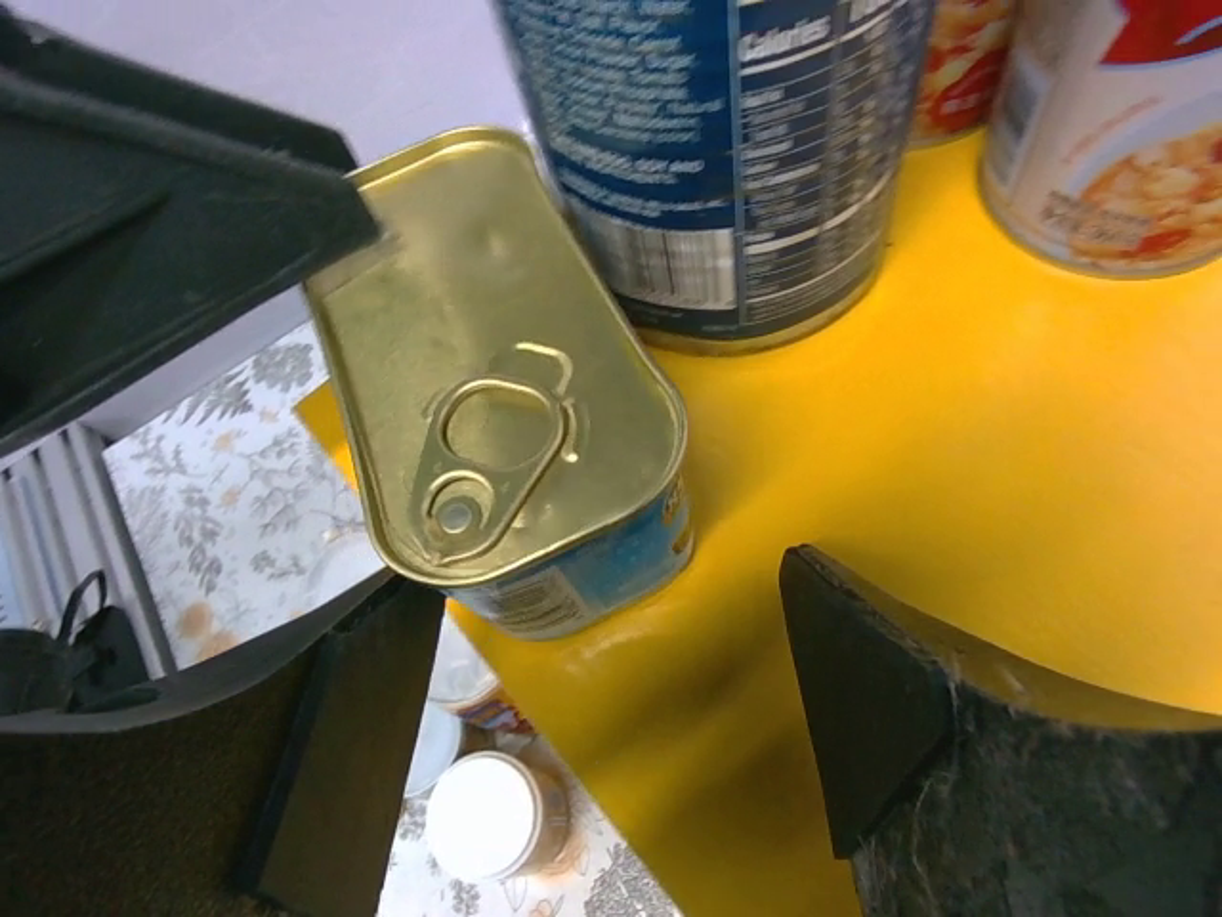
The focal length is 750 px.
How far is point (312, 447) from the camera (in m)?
0.627
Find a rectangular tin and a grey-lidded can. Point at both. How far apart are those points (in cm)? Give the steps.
Rectangular tin: pixel (516, 425), depth ≈ 12.5 cm
Grey-lidded can: pixel (722, 142), depth ≈ 12.5 cm
Gap in the image plane ≈ 5.9 cm
Depth gap = 12.5 - 12.5 = 0.0 cm
Straight-line distance = sqrt(gap in the image plane^2 + depth gap^2) = sqrt(5.9^2 + 0.0^2) = 5.9 cm
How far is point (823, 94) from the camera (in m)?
0.121
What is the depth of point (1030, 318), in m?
0.174
